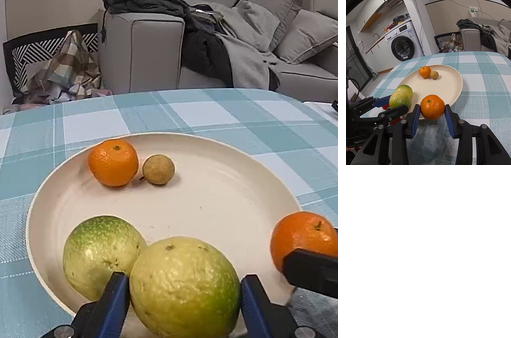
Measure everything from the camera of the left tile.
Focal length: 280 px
Question: Does a 50 mm opening suffice to grasp the small brown longan at 159,169 across its width? True or false?
Answer: True.

Question: Depth estimate for the cream plate at 218,201, please. Give it in mm.
Answer: 229

Question: please estimate depth for the grey sofa at 143,54
Give it in mm.
Answer: 783

Question: What's the camera depth reading for the green-yellow fruit at 102,256, in mm?
Answer: 128

Question: Report the depth value at the tangerine at 113,163. Give it in mm.
Answer: 208

